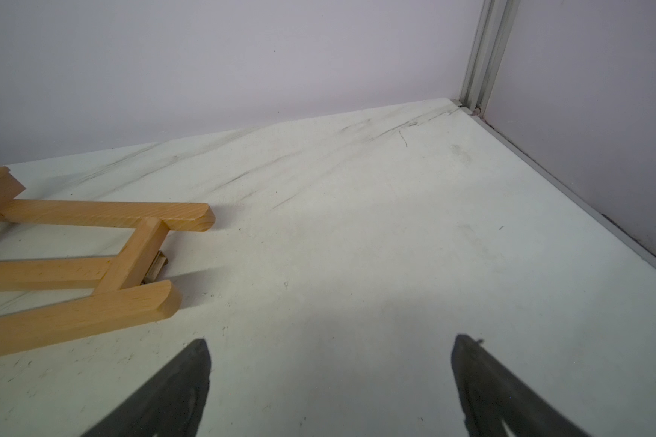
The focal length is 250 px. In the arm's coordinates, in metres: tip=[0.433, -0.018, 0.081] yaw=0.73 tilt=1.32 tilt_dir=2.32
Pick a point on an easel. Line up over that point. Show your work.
Easel: pixel (124, 303)
Where the gripper would land: (336, 403)
Offset right in the image ≈ -0.125 m
Offset up in the image ≈ 0.040 m
Image right, in the arm's axes = (cos(yaw), sin(yaw)) = (cos(0.73), sin(0.73)) = (0.745, 0.667)
Image up, in the arm's axes = (-sin(yaw), cos(yaw)) = (-0.667, 0.745)
Move = offset right × image right + offset up × image up = -0.125 × (0.745, 0.667) + 0.040 × (-0.667, 0.745) = (-0.120, -0.054) m
Target = tip + move = (0.433, -0.018) + (-0.120, -0.054) = (0.313, -0.072) m
Distance to move = √((-0.120)² + (-0.054)²) = 0.132 m
Lined up to begin with (within 0.02 m)? 0.132 ≥ 0.02, so no
